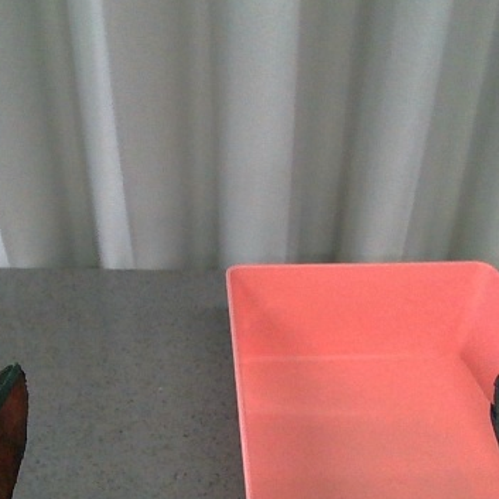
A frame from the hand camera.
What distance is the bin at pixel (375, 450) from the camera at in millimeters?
457
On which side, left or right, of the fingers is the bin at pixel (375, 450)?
right
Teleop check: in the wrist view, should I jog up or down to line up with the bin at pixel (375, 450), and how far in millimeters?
295 down
